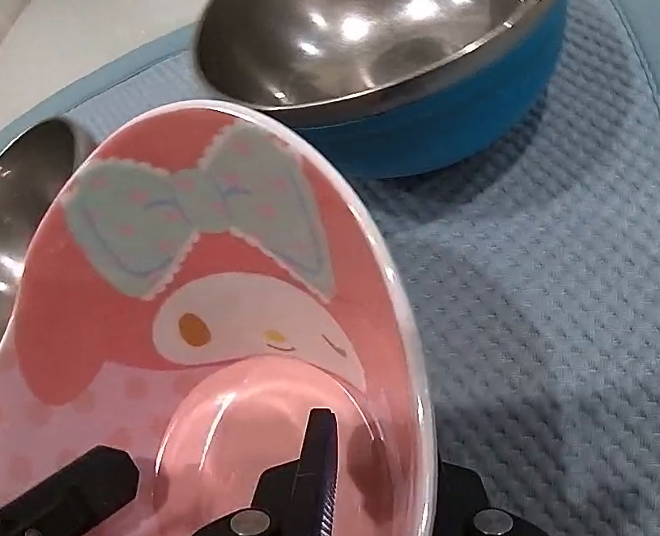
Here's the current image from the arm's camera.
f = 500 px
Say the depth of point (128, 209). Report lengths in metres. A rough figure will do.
Point (128, 209) sits about 0.12 m away.

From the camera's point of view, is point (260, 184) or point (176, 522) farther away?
I'd go with point (176, 522).

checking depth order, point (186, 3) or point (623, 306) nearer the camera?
Going with point (623, 306).

